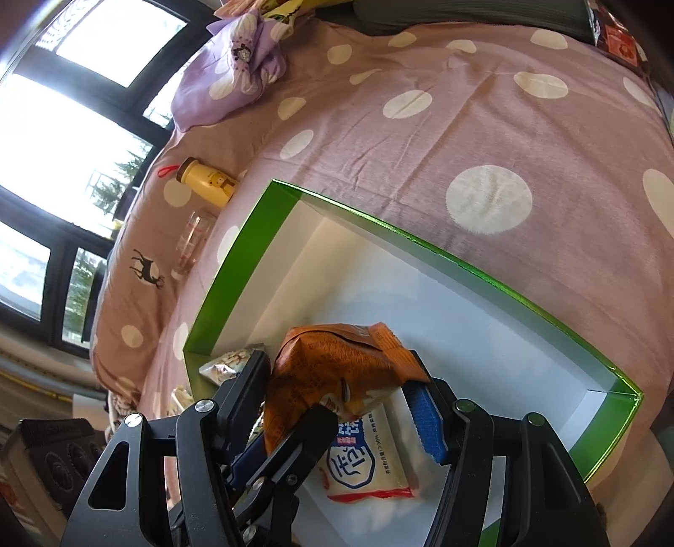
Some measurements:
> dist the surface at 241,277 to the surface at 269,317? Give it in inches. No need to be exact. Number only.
2
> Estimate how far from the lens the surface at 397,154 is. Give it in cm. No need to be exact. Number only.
23
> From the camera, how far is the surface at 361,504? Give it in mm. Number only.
138
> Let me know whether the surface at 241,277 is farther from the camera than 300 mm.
Nope
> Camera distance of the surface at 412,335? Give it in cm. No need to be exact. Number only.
16
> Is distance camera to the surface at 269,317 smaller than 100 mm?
Nope
